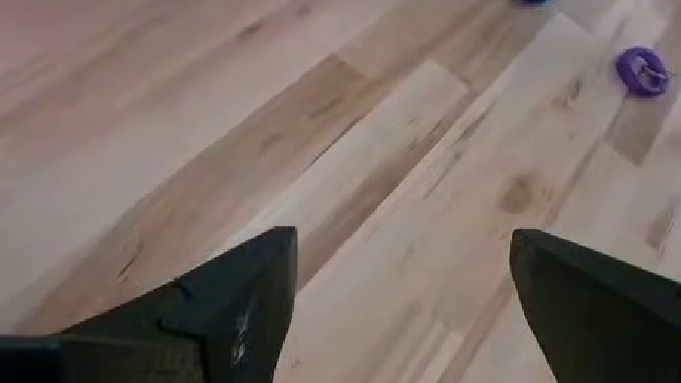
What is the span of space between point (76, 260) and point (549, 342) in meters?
0.19

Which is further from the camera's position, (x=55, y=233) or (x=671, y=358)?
(x=55, y=233)

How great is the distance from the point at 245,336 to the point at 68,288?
16.3 cm

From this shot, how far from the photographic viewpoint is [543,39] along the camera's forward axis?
0.36 metres

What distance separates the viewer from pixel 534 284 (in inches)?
3.72

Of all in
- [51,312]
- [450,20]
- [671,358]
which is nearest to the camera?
[671,358]

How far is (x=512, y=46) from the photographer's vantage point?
347mm

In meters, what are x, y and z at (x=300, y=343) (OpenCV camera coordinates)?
(-0.018, 0.068, 0.217)

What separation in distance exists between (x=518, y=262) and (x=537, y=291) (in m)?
0.01

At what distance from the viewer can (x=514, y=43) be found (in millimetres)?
349

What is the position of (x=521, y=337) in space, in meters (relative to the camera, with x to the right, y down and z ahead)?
(0.101, 0.081, 0.267)

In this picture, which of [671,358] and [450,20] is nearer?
[671,358]

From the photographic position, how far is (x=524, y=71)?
34.3 cm

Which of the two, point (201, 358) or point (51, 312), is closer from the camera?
point (201, 358)

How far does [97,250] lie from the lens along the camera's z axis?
209 mm

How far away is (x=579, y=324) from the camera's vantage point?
0.08 metres

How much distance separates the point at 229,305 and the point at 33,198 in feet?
0.60

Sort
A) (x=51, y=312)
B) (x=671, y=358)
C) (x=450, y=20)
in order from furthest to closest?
(x=450, y=20) > (x=51, y=312) > (x=671, y=358)

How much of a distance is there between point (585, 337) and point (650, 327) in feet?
0.06

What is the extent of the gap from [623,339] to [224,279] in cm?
6.0

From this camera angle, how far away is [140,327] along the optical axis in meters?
0.06

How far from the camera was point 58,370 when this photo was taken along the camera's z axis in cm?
3.8

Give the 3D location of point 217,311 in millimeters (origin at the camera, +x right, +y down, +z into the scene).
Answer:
(-17, 16, 67)
